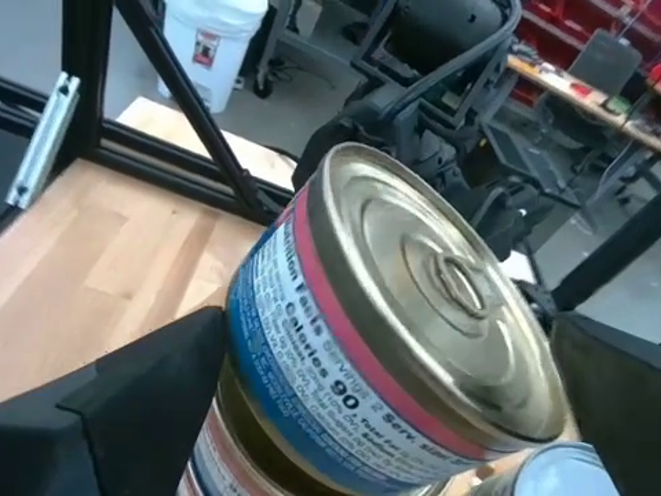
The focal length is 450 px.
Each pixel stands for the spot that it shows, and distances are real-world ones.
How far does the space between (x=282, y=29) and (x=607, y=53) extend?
237.5 cm

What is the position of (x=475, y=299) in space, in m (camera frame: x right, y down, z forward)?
(0.038, 0.014, 0.116)

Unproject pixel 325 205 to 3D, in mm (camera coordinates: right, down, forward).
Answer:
(-1, -8, 91)

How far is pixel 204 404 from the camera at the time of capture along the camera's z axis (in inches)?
3.77

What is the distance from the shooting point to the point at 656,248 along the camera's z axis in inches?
135.58

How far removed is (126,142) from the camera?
58.6 centimetres

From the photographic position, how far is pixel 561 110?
3242mm

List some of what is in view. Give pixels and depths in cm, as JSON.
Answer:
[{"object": "pink-banded tin", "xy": [391, 345], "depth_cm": 8.1}]

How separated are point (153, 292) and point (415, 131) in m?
0.339

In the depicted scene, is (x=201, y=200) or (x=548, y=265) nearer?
(x=201, y=200)

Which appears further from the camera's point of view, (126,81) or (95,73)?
(126,81)

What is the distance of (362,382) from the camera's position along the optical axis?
8.5cm

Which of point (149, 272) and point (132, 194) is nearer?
point (149, 272)

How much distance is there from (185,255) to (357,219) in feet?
1.500

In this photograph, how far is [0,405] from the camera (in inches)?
2.44

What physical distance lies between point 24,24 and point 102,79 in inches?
89.41

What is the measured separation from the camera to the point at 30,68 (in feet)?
6.562

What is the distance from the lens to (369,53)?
27.1 cm
